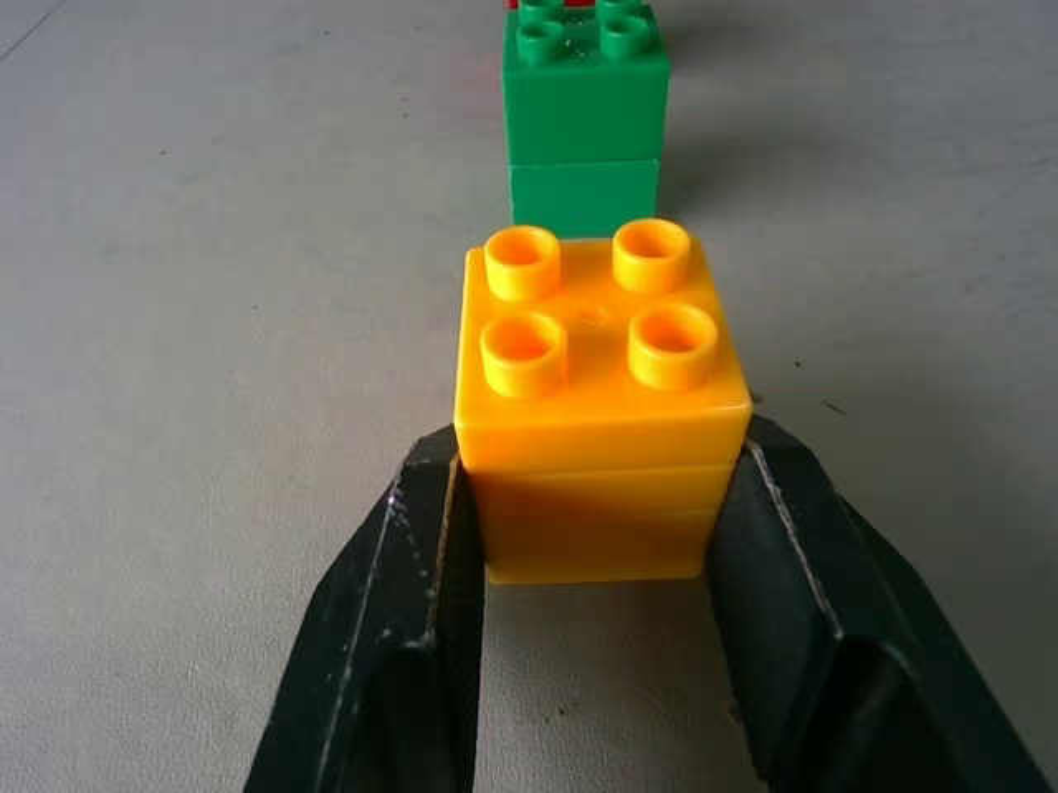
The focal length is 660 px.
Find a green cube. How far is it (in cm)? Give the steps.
Pixel: (587, 108)
Edge pixels: (503, 84), (668, 76)
Span in the image = √((668 − 503)² + (84 − 76)²) = 165 px
Real span ≈ 3.2 cm
Distance from the camera = focal length × real span / span in the image = 660 × 3.2 / 165 = 12.8 cm
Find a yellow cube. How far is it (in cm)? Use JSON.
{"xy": [595, 415], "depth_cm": 7.1}
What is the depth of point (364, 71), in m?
0.209
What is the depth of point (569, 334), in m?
0.079
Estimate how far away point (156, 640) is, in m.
0.097
